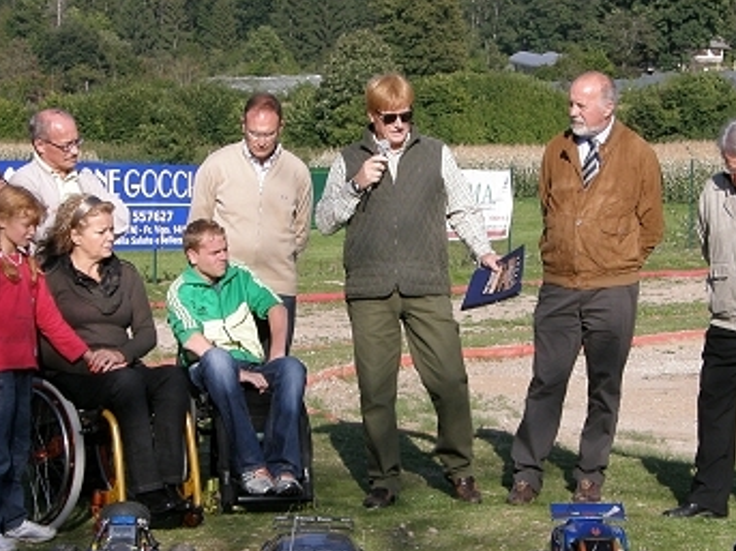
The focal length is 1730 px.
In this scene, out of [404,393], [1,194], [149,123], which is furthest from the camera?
[149,123]

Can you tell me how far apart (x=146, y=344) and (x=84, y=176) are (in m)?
1.40

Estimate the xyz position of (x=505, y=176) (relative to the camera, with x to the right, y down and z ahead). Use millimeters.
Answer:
(2629, -1889, 33044)

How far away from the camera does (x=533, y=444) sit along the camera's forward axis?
32.3 ft

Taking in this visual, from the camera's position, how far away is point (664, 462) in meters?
11.9

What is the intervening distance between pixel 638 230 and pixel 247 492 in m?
2.63

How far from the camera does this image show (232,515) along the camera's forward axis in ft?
30.2

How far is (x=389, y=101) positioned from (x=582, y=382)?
8.11 metres

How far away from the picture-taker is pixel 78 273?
9.35 m

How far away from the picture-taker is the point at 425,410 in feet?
48.0

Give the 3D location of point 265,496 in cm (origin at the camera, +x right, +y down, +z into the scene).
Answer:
(-54, 116, 910)

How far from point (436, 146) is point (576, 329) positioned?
4.24 feet

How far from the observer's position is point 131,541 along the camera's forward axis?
7.35 m

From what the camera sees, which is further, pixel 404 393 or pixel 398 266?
pixel 404 393

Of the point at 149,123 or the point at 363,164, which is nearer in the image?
the point at 363,164

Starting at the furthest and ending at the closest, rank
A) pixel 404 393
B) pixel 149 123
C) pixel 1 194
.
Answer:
pixel 149 123, pixel 404 393, pixel 1 194

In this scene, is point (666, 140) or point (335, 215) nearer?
point (335, 215)

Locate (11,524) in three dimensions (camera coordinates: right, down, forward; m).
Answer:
(-1.80, 1.26, 8.81)

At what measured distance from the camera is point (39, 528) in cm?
873

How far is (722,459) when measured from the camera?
954cm

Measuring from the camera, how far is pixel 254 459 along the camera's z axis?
9117 millimetres

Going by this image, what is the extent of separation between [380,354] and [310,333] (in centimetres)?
1265

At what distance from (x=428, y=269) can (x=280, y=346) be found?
0.97m
